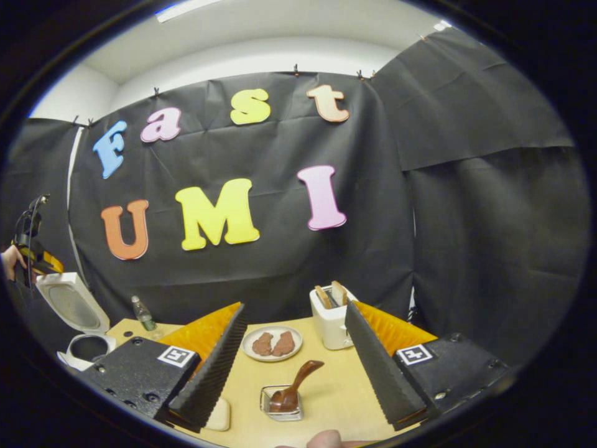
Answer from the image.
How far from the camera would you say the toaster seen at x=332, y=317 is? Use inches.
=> 18.1 in, roughly.
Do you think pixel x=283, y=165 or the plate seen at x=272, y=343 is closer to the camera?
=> The closer one is the plate seen at x=272, y=343.
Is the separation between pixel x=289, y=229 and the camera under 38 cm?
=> Nope
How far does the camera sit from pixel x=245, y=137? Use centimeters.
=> About 84.9 cm.
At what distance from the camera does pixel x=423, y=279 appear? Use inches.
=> Approximately 32.1 in.
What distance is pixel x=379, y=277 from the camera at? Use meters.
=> It's roughly 0.901 m from the lens.
